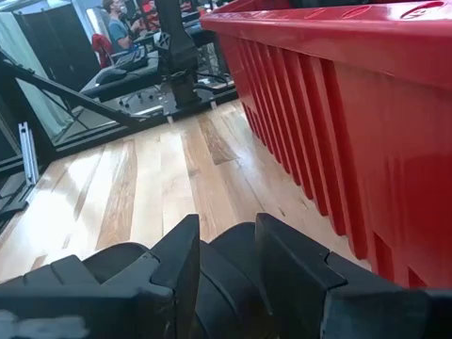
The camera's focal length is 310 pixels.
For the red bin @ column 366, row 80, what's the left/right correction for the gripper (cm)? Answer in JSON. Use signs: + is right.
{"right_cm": 6.6}

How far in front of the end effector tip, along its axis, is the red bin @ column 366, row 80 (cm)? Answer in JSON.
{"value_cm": 5.0}

